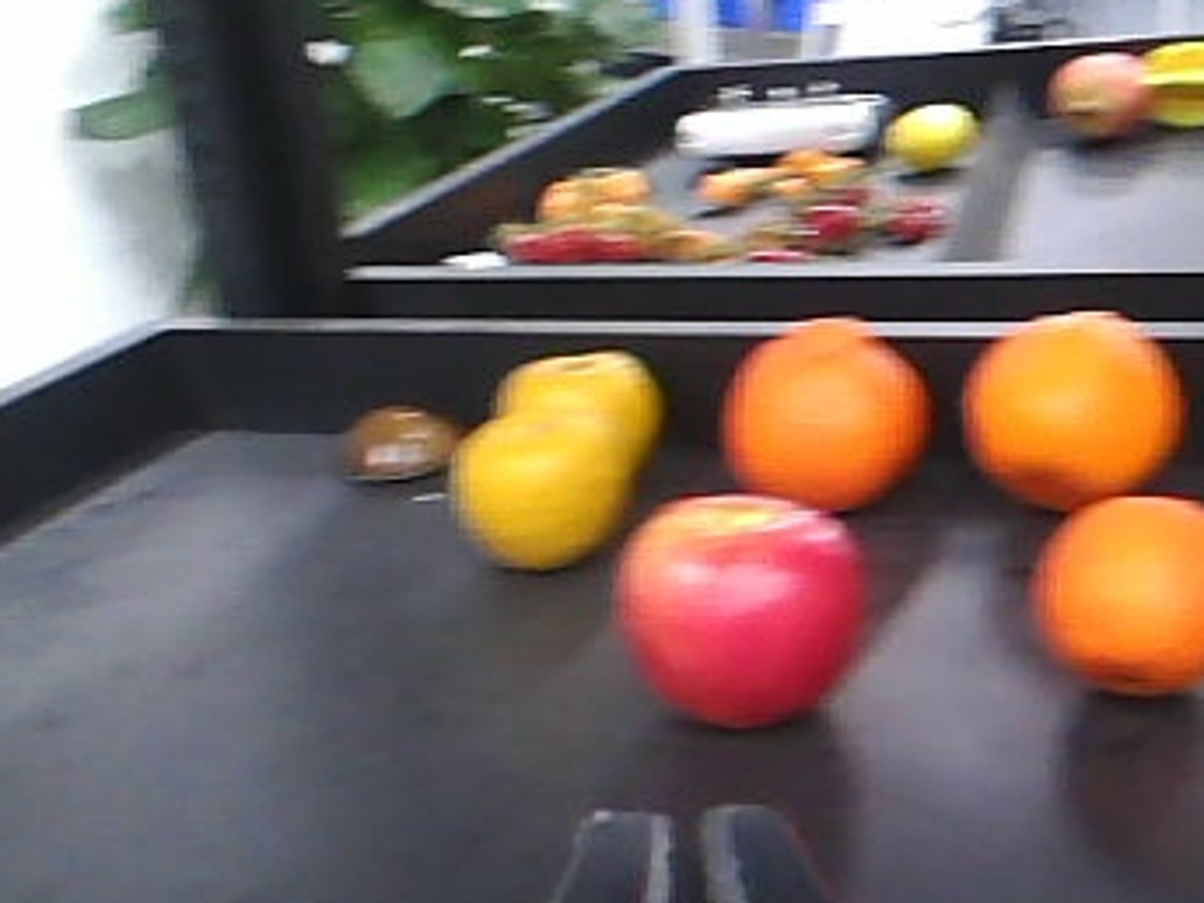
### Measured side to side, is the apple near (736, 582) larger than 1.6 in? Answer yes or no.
yes

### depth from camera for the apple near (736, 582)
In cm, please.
65.0 cm

